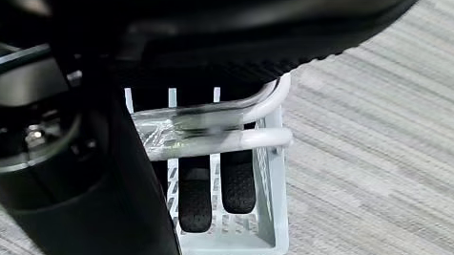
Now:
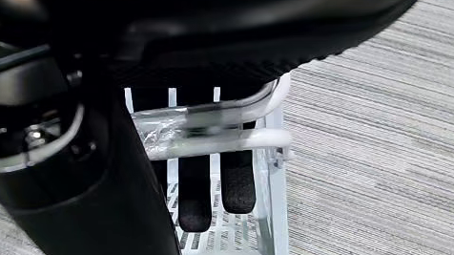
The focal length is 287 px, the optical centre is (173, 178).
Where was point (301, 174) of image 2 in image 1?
[294, 186]
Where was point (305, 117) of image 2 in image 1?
[304, 133]
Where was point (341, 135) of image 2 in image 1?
[335, 154]
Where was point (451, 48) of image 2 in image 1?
[445, 88]
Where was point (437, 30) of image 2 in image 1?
[434, 69]
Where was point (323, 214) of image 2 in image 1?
[309, 226]
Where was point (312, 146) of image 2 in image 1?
[307, 161]
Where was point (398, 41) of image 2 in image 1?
[398, 74]
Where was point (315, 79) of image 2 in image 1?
[318, 98]
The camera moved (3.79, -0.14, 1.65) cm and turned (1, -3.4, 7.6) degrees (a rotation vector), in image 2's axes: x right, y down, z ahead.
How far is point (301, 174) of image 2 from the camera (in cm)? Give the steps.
In image 1: (294, 186)
Lens distortion: small
Without the rotation = (294, 186) rotated by (-1, 3.4, -7.6) degrees = (315, 174)
Shift in x = 315 - 301 = 14 px
Pixels from centre = 315 - 173 = 142 px
Depth = (focal length * move right - pixels from centre * move ahead) / shift = (287 * 3.79 - 142 * 1.65) / 14 = (1087.73 - 234.3) / 14 = 853.43 / 14 = 61.0 cm
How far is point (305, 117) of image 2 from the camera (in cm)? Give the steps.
In image 1: (304, 133)
Lens distortion: small
Without the rotation = (304, 133) rotated by (-1, 3.4, -7.6) degrees = (318, 118)
Shift in x = 318 - 305 = 13 px
Pixels from centre = 318 - 173 = 145 px
Depth = (focal length * move right - pixels from centre * move ahead) / shift = (287 * 3.79 - 145 * 1.65) / 13 = (1087.73 - 239.25) / 13 = 848.48 / 13 = 65.3 cm
